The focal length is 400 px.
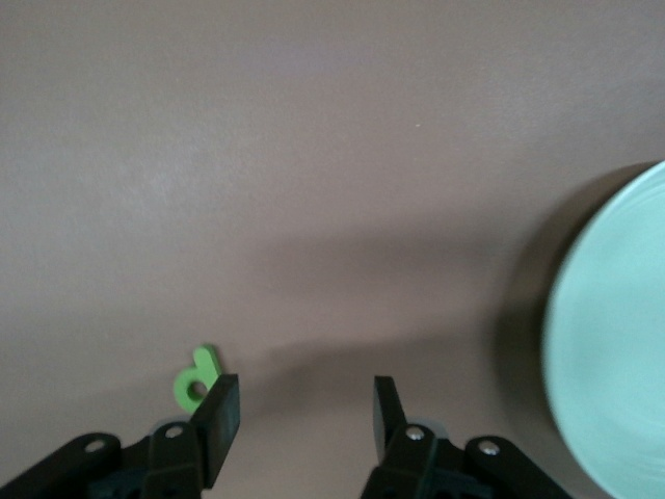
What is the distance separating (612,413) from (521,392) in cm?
5.0

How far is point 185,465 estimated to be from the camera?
0.100 metres

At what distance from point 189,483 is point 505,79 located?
21.3cm

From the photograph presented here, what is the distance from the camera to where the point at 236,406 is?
0.157 metres

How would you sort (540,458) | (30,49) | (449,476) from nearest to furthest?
1. (449,476)
2. (30,49)
3. (540,458)

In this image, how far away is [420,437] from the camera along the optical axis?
11.2cm

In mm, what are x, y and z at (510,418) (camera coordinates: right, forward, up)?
(96, 217, -91)

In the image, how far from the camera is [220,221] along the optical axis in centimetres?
20.0

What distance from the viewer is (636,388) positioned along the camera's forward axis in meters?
0.215

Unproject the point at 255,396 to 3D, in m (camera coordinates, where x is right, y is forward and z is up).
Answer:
(-0.042, 0.209, -0.076)

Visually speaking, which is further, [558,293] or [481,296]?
[481,296]

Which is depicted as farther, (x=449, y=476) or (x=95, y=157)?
(x=95, y=157)

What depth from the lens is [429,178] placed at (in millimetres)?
203

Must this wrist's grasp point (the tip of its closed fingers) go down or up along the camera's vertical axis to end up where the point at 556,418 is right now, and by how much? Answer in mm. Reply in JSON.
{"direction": "down", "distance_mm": 21}

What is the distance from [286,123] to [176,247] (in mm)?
82

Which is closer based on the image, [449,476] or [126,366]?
[449,476]

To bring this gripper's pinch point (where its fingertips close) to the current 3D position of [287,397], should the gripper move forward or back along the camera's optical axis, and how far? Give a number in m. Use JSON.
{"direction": "forward", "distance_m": 0.047}

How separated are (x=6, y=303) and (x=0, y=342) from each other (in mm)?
20

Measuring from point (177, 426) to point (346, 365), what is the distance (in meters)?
0.107

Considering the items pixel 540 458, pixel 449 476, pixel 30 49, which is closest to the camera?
pixel 449 476

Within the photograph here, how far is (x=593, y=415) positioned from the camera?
0.696 ft

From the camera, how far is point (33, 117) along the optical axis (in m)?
0.190

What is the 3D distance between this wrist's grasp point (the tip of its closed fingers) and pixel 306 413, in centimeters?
5.5

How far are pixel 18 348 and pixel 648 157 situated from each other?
33.8cm

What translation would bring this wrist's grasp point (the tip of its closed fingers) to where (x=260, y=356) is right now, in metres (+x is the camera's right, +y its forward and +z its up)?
(-0.028, 0.044, 0.006)

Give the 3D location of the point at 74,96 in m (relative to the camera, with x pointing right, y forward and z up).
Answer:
(-0.125, 0.190, 0.074)

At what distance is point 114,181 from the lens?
0.195 m
